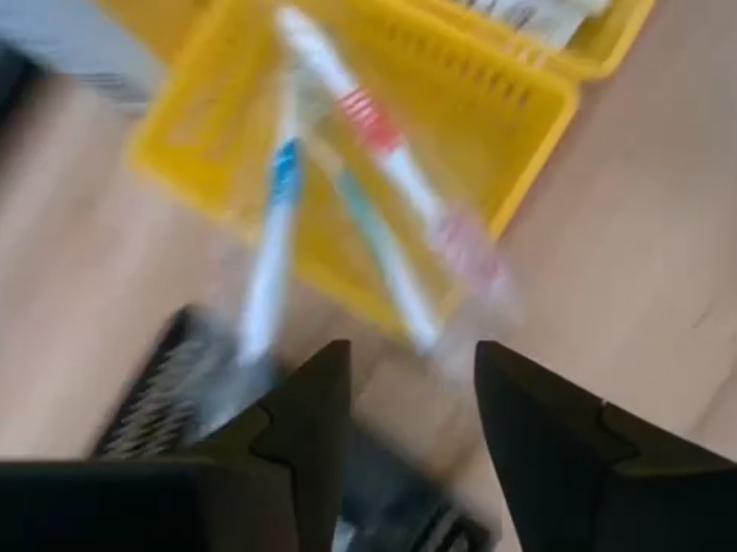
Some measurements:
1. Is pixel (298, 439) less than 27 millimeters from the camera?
no
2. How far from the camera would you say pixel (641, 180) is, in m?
0.230 meters from the camera.
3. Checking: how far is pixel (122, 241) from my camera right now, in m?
Around 0.265 meters.
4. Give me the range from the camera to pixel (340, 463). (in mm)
Somewhere near 90 millimeters.
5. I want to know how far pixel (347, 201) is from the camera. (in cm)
20.2 centimeters or so.
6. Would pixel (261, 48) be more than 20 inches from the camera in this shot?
no
